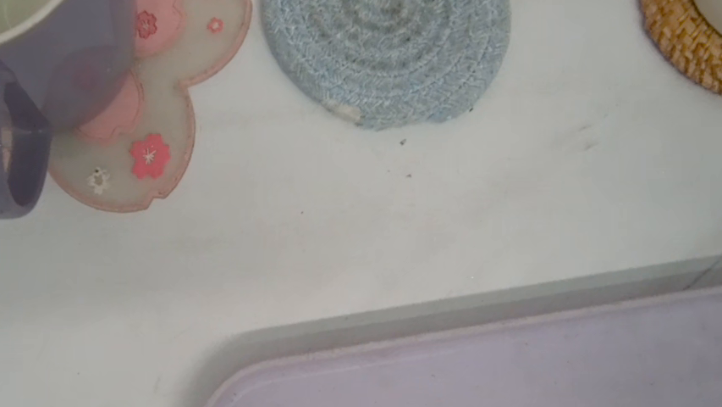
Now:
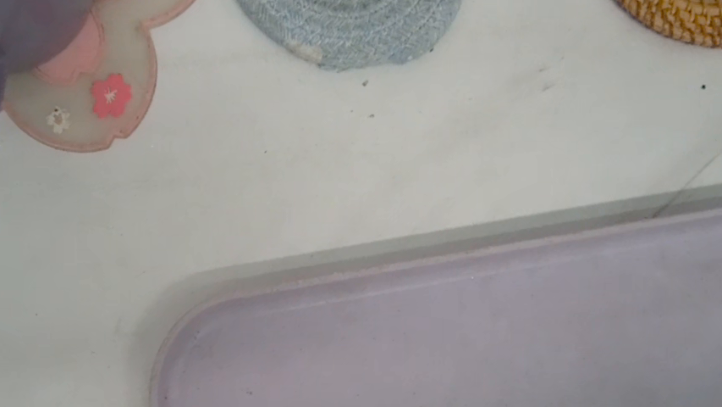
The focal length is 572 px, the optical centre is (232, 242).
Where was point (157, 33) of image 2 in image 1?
[195, 91]
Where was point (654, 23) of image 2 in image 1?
[703, 79]
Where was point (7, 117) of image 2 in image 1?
[50, 180]
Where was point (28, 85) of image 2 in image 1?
[69, 145]
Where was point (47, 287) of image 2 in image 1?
[89, 346]
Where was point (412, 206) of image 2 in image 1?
[448, 268]
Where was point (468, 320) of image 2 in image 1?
[502, 386]
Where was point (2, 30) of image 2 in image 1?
[48, 106]
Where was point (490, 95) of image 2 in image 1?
[530, 154]
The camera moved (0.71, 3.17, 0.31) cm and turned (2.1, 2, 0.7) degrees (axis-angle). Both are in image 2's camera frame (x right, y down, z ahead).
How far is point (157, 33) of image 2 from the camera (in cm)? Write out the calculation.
Same point in image 1: (195, 91)
Lens distortion: small, but non-square pixels can throw off triangulation
Depth by eye: about 24.3 cm
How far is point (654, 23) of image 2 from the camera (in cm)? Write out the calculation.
Same point in image 1: (703, 79)
Lens distortion: small, but non-square pixels can throw off triangulation
Depth by eye: about 25.0 cm
